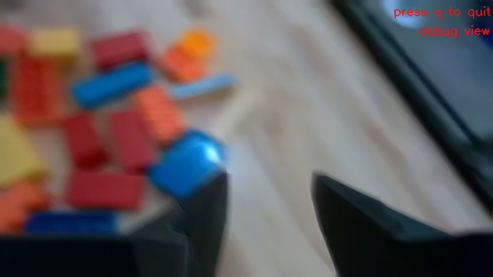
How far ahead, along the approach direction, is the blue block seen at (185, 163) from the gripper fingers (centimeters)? About 11.7 centimetres along the axis.
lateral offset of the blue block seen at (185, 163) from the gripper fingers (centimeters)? Something like 7.2 centimetres to the left.
